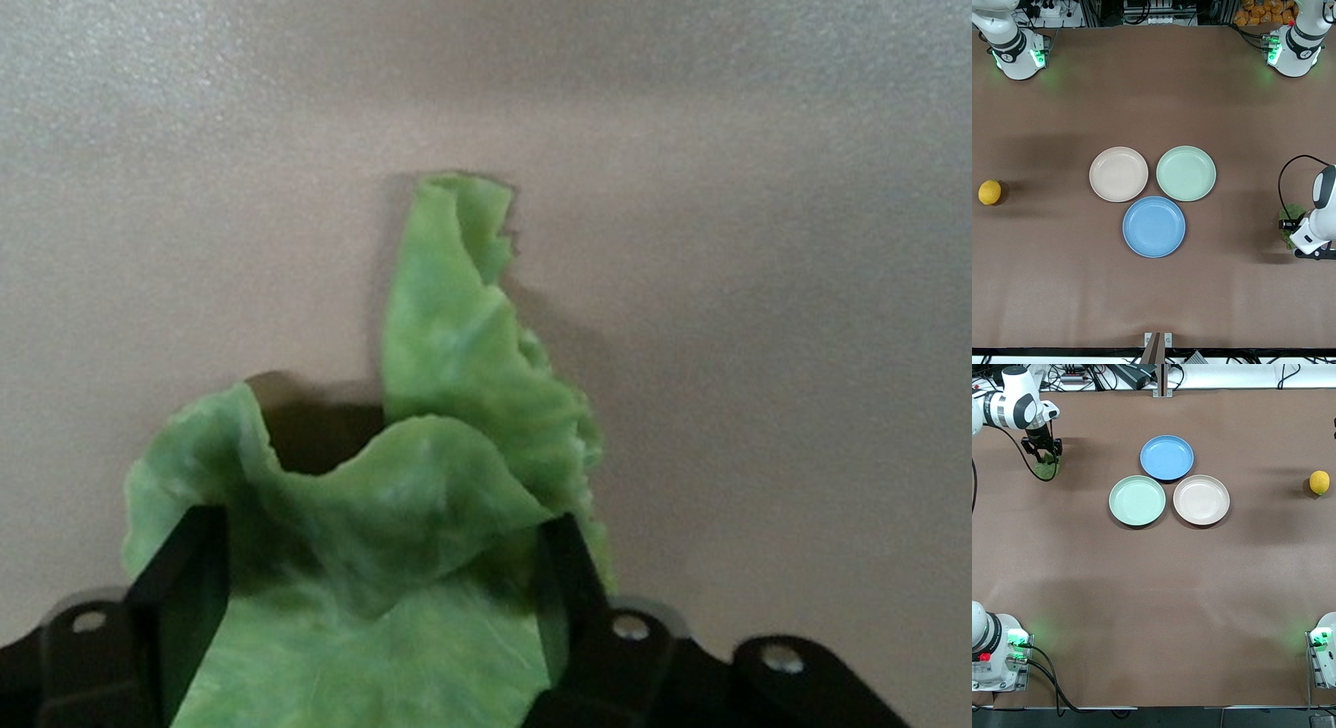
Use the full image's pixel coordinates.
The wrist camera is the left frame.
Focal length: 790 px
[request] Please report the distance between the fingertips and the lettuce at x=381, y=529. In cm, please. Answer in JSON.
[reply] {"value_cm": 3.4}
